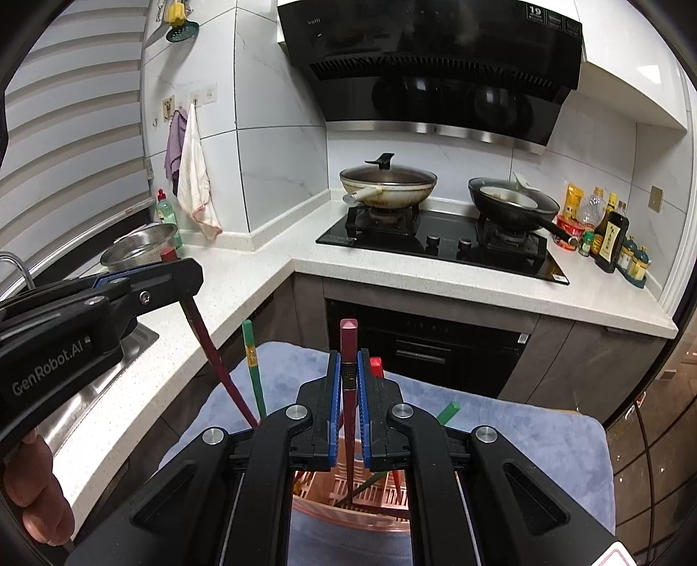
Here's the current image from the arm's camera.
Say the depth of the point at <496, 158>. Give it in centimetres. 87.1 centimetres or so.
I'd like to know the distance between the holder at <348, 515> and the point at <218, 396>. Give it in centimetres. Roughly 33.4 centimetres in a straight line.
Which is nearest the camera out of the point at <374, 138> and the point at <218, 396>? Looks like the point at <218, 396>.
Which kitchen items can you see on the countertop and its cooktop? Two pans, bottles, a metal bowl
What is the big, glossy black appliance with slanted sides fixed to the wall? A range hood
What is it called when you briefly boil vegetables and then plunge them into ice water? Blanching
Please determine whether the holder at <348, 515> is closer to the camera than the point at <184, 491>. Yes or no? No
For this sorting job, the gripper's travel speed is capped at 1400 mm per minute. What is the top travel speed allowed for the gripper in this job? The gripper may travel at up to 1400 mm per minute.
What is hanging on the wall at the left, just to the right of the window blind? Two cloths, one purple and one whitish, are hanging there.
